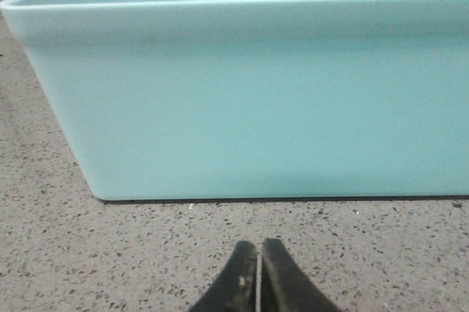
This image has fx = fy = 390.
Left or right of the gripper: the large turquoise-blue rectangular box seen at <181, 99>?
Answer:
left
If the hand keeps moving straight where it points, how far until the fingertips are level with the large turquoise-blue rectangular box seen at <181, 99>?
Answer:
around 0.08 metres
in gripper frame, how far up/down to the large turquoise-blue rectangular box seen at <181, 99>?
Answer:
up 0.04 metres
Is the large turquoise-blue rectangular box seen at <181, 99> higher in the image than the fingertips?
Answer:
yes
